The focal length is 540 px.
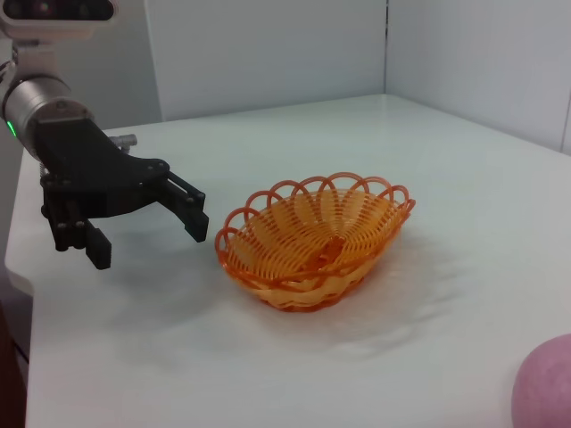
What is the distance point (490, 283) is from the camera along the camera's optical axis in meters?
0.384

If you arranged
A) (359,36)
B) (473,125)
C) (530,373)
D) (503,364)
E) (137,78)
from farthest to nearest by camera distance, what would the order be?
(137,78) > (359,36) > (473,125) > (503,364) > (530,373)

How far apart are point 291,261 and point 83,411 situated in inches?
6.55

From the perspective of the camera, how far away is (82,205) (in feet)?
1.216

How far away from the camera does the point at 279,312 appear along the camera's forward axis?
36.4 cm

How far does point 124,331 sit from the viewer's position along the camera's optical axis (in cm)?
35.5

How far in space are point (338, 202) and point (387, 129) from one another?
1.192 ft

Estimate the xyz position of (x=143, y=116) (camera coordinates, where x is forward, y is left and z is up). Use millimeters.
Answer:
(1116, 305, 204)

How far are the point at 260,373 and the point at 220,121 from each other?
23.77 inches

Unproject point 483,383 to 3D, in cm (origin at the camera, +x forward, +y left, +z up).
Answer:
(29.4, -10.3, -9.1)

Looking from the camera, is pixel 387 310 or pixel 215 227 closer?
pixel 387 310

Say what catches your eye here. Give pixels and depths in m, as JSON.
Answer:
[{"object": "basket", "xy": [268, 215], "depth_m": 0.420}]

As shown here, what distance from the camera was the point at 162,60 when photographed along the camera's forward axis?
33.07 inches

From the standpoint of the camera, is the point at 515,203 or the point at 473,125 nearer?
the point at 515,203

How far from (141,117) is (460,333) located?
0.924 m

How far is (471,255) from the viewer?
1.389 feet

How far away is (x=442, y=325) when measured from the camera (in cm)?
34.3

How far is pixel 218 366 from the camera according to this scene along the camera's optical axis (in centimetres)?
31.8
